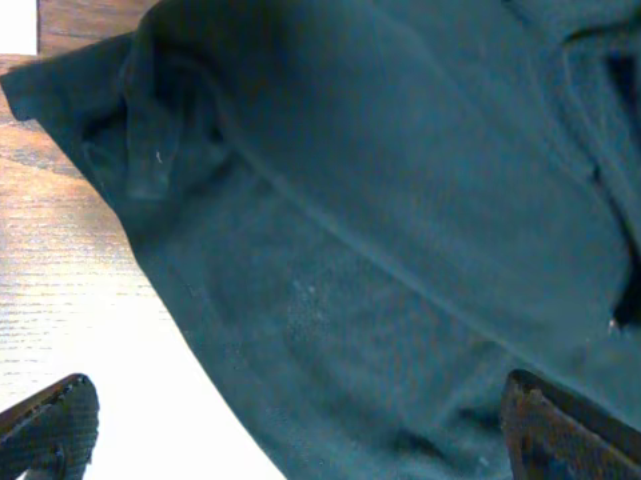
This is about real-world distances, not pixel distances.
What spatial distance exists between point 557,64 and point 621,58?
0.126ft

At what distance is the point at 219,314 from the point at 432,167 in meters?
0.136

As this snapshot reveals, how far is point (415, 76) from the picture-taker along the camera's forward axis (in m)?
0.227

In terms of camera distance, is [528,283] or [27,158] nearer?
[27,158]

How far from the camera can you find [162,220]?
0.197m

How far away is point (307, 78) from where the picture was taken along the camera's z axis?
0.693 feet

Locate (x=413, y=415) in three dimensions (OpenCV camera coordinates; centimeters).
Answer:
(5.1, 9.8, 24.6)

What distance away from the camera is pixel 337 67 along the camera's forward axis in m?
0.214

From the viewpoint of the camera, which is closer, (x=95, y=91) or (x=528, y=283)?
(x=95, y=91)

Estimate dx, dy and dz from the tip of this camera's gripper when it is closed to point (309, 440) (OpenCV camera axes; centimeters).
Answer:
(0.1, 7.2, 13.4)

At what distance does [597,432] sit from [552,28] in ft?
0.789

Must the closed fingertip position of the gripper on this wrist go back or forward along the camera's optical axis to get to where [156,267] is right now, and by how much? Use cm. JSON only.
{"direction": "forward", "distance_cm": 10.4}

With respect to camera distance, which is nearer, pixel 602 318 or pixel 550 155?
pixel 550 155

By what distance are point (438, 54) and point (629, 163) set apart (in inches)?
5.41

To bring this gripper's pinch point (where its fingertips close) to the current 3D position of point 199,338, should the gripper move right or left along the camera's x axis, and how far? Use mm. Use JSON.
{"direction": "left", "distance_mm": 51}

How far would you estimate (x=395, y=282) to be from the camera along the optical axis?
0.779ft

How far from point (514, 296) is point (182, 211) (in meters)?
0.193

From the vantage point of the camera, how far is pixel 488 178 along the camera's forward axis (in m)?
0.249

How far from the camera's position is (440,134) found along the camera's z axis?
23.7 cm

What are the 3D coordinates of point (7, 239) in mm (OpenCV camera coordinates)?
(-136, 0, 178)

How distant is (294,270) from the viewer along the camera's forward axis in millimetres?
221

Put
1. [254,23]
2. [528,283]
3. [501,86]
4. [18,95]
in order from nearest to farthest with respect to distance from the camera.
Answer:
[18,95]
[254,23]
[501,86]
[528,283]

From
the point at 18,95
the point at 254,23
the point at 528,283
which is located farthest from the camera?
the point at 528,283

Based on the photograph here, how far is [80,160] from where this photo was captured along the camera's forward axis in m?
0.183

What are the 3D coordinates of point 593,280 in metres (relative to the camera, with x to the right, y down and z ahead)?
(0.166, 0.025, 0.275)

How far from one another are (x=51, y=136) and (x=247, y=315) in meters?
0.121

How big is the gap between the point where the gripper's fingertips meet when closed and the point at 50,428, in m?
0.046
